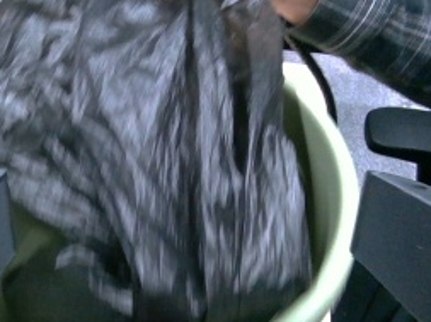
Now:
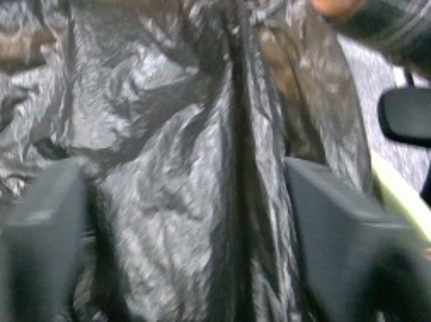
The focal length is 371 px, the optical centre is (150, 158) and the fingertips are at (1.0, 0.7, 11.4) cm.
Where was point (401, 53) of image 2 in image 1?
[355, 55]
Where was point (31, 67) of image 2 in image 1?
[63, 19]
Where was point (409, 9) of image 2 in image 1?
[353, 16]
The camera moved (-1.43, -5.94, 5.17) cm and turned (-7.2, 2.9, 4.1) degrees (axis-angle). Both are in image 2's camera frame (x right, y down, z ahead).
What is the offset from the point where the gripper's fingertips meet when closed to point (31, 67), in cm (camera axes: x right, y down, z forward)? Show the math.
In image 1: (63, 19)
Lens distortion: small
Corrected for the turn = (63, 19) rotated by (7.2, -2.9, -4.1) degrees = (25, -32)
Disparity in y = -32 − 67 = -99 px
Pixels from centre = -32 − 158 = -190 px
Depth = (focal length × move down − pixels from centre × move ahead) / disparity = (371 × (-5.94) − (-190) × 5.17) / (-99) = (-2203.74 − (-982.3)) / (-99) = -1221.44 / (-99) = 12.3 cm
Right of the camera = (x − centre x) × depth / focal length = (31 − 150) × 12.3 / 371 = -3.9 cm
Down from the camera = (y − centre y) × depth / focal length = (67 − 158) × 12.3 / 371 = -3.0 cm
Offset = (right, down, depth) − fingertips = (-3.9, -3.0, 12.3) − (1.0, 0.7, 11.4) = (-4.9, -3.7, 0.9) cm
Between the fingers? no
